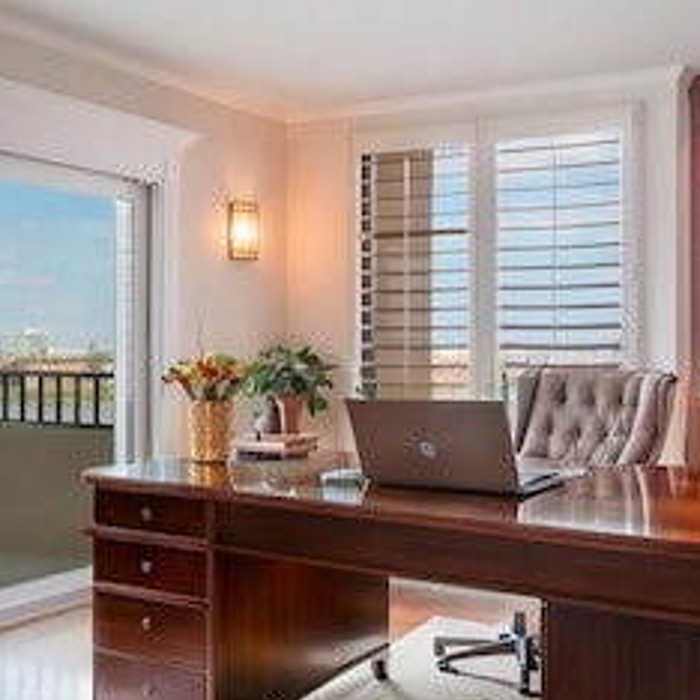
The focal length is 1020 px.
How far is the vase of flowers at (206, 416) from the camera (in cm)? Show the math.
Edges: (206, 352), (206, 464)
True span ≈ 32.5 cm
Apparent span = 464 - 352 = 112 px
Distance = focal length × true span / apparent span = 1020 × 32.5 / 112 = 296.0 cm
